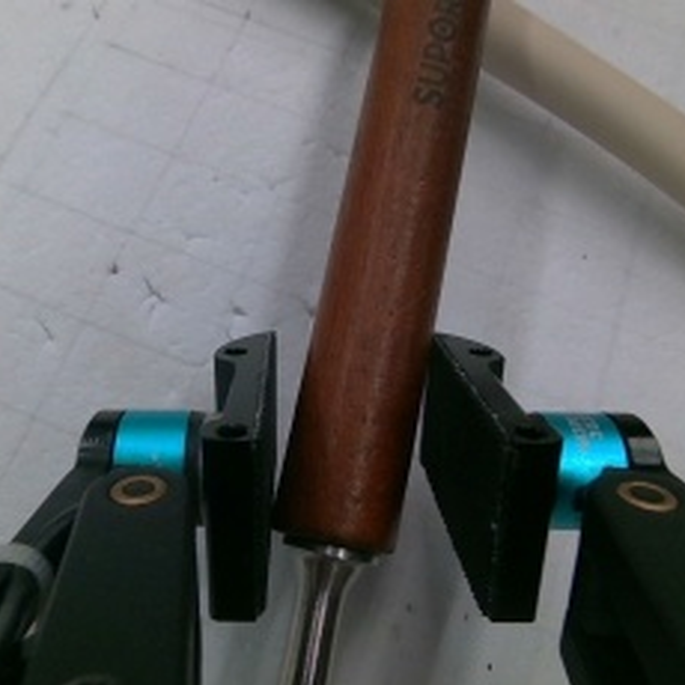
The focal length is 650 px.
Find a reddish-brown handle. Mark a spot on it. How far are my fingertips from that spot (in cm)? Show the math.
Where the fingertips would meet: at (348, 393), depth ≈ 11.2 cm
Reddish-brown handle: at (346, 460), depth ≈ 8.1 cm
Ahead = object depth - fingertip depth = 8.1 - 11.2 = -3.1 cm
Right of the fingertips ≈ -0.3 cm
Down from the fingertips ≈ 0.7 cm
Straight-line distance = √(ahead² + right² + down²) = √((-3.1)² + (-0.3)² + 0.7²) = 3.2 cm
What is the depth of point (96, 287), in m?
0.122
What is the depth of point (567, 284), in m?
0.128
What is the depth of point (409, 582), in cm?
11.0
